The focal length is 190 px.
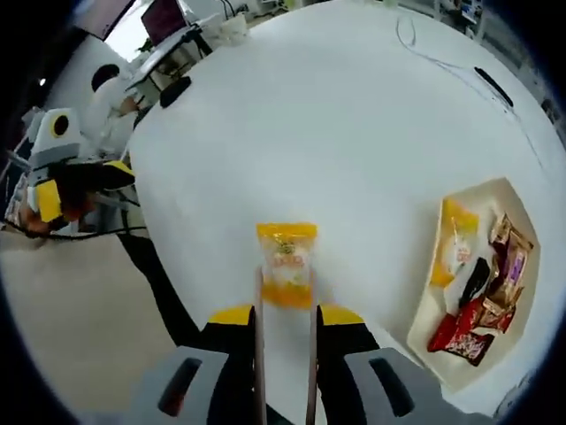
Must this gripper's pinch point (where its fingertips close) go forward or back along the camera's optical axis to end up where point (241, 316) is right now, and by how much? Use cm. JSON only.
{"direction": "back", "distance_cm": 4.1}

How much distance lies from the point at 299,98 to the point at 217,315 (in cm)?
25.0

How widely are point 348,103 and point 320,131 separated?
0.058m

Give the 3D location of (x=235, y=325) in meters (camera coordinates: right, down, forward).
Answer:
(-0.024, 0.051, 0.077)

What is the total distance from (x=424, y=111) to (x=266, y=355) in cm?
33.7

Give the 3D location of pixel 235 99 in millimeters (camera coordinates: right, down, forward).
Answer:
(-80, -192, 247)

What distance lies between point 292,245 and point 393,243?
0.298ft

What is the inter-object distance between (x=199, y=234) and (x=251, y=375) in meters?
0.187

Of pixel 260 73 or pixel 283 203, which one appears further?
pixel 260 73

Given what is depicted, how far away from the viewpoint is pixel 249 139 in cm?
21.5

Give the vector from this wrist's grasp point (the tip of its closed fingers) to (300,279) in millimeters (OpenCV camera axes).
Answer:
(1, -5, 24)

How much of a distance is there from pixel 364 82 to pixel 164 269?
1.265 ft

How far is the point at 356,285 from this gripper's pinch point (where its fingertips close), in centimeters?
5.3

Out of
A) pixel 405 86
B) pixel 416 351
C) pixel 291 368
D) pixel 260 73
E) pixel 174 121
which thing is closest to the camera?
pixel 416 351

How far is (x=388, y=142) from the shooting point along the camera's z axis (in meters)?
0.164

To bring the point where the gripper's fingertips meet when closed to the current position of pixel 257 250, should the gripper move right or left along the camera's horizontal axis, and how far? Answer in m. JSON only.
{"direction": "left", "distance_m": 0.039}

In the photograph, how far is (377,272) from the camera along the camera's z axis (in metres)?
0.144

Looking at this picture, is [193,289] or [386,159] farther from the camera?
[193,289]

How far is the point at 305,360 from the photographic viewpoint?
0.142 m

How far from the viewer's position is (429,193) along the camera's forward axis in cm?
14.2

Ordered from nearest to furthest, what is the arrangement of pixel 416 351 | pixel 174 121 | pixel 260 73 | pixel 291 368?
pixel 416 351
pixel 291 368
pixel 260 73
pixel 174 121

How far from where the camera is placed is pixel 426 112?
0.156m

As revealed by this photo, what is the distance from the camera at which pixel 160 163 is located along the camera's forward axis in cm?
27.1

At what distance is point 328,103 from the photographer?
0.643 ft

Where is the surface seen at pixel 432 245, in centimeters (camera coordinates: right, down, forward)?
(13.4, 2.4, 13.2)

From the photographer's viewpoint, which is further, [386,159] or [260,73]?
[260,73]

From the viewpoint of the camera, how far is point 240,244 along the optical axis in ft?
0.613
